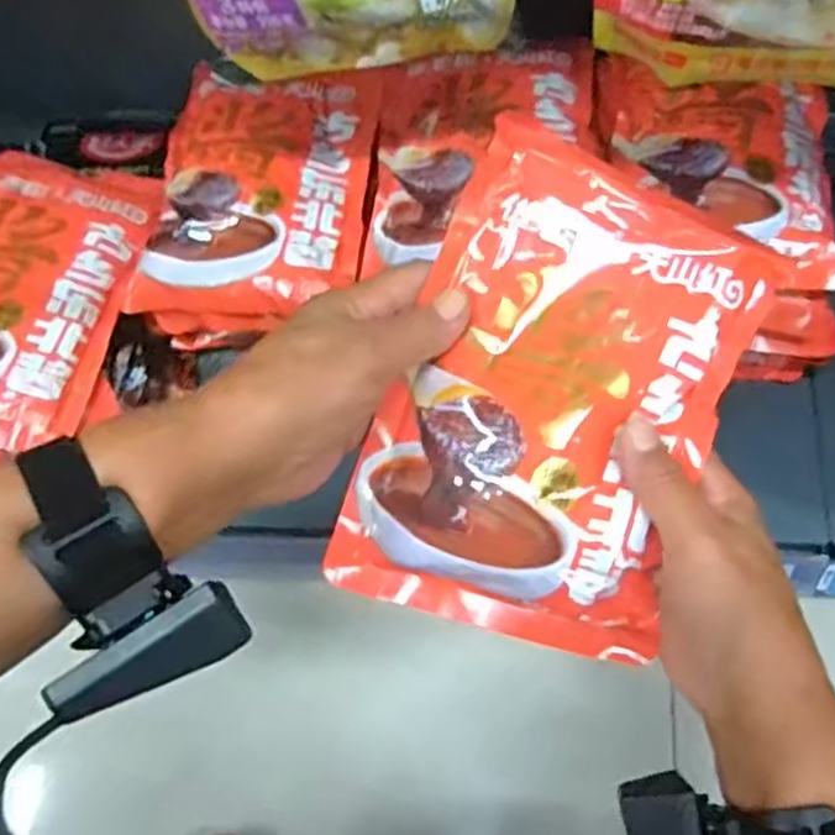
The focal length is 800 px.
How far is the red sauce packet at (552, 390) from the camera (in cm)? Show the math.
Endpoints: (611, 165), (454, 621)
Real span ≈ 22.7 cm
Span in the image = sqrt((611 - 454)^2 + (621 - 165)^2) = 482 px
Depth = focal length * real span / span in the image = 800 * 22.7 / 482 = 37.7 cm
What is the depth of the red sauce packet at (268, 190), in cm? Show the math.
Endpoints: (124, 311), (379, 74)
Real span ≈ 25.1 cm
Span in the image = sqrt((379 - 124)^2 + (311 - 74)^2) = 348 px
Depth = focal length * real span / span in the image = 800 * 25.1 / 348 = 57.7 cm
